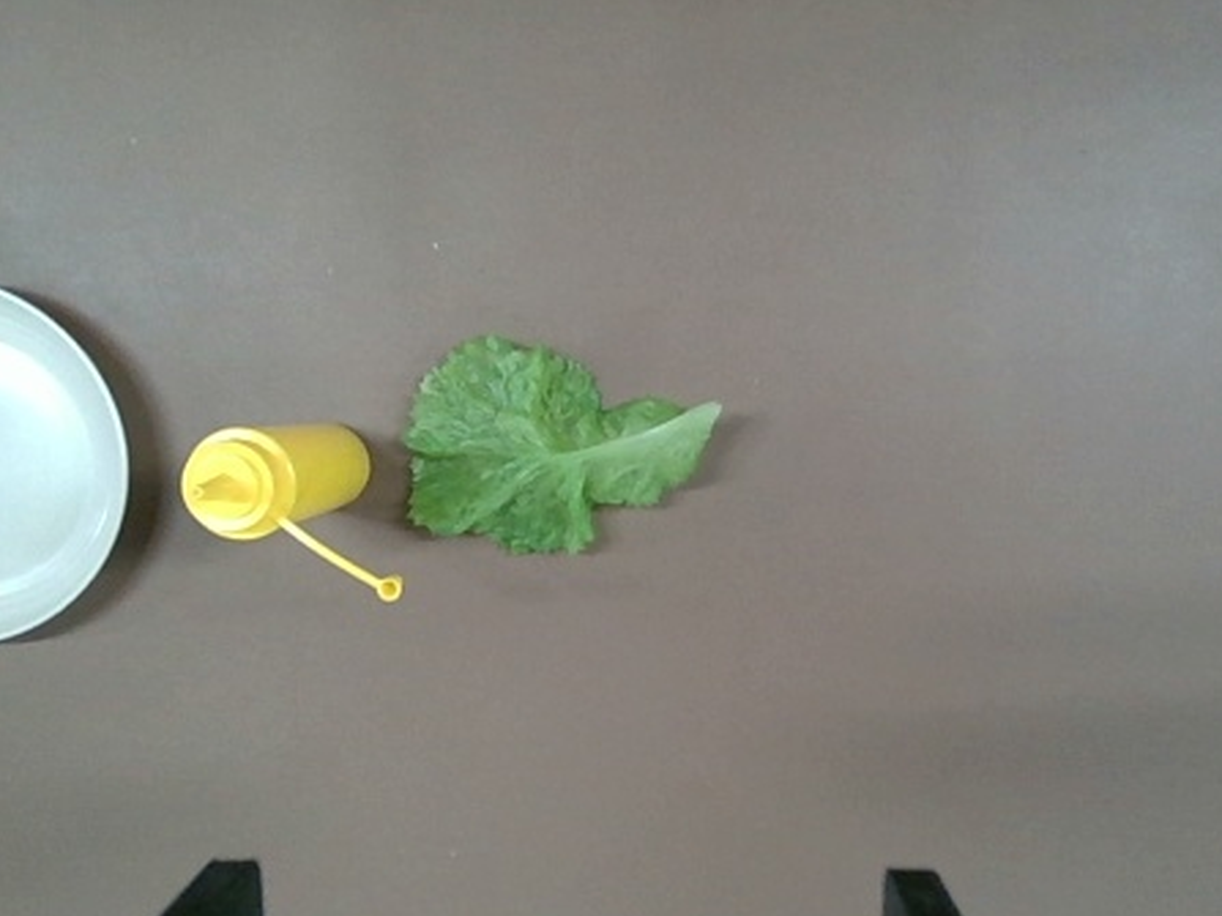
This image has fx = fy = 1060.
**Question:** If the column index for the lettuce leaf were accidentally copied from the yellow squeeze bottle near <277, 479>, would it be too small or too large, with columns numbered left to right?
**Answer:** too small

**Question:** Is a small leftward camera yaw a good way to centre the yellow squeeze bottle near <277, 479>?
**Answer:** yes

